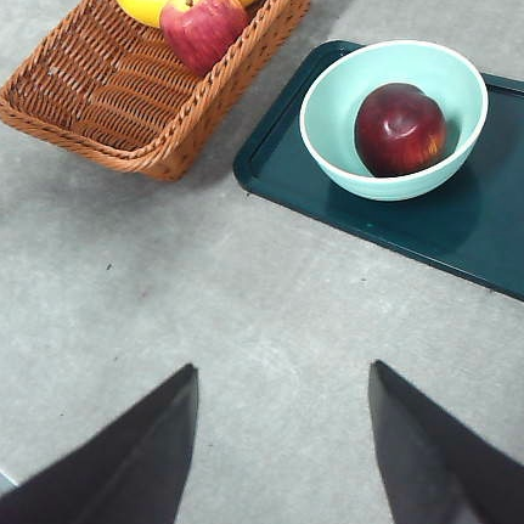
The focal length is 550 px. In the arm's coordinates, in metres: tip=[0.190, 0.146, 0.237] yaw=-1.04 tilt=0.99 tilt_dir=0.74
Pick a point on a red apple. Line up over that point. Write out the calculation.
Red apple: at (399, 123)
Going straight down, the gripper lands at: (398, 519)
Gap right in the image ≈ 0.033 m
Gap up in the image ≈ 0.221 m
Image right, in the arm's axes = (cos(yaw), sin(yaw)) = (cos(-1.04), sin(-1.04)) = (0.506, -0.862)
Image up, in the arm's axes = (-sin(yaw), cos(yaw)) = (0.862, 0.506)
Move = gap right × image right + gap up × image up = 0.033 × (0.506, -0.862) + 0.221 × (0.862, 0.506) = (0.207, 0.083) m
New position = tip + move = (0.190, 0.146) + (0.207, 0.083) = (0.397, 0.229) m
Length of the move = √(0.207² + 0.083²) = 0.223 m
Lined up to begin with (within 0.02 m)? 0.223 ≥ 0.02, so no
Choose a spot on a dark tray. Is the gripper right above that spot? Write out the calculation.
Dark tray: at (523, 223)
Going straight down, the gripper lands at: (398, 519)
Gap right in the image ≈ 0.100 m
Gap up in the image ≈ 0.171 m
Image right, in the arm's axes = (cos(yaw), sin(yaw)) = (cos(-1.04), sin(-1.04)) = (0.506, -0.862)
Image up, in the arm's axes = (-sin(yaw), cos(yaw)) = (0.862, 0.506)
Move = gap right × image right + gap up × image up = 0.100 × (0.506, -0.862) + 0.171 × (0.862, 0.506) = (0.198, 0.000) m
New position = tip + move = (0.190, 0.146) + (0.198, 0.000) = (0.388, 0.146) m
Length of the move = √(0.198² + 0.000²) = 0.198 m
Lined up (within 0.02 m)? 0.198 ≥ 0.02, so no
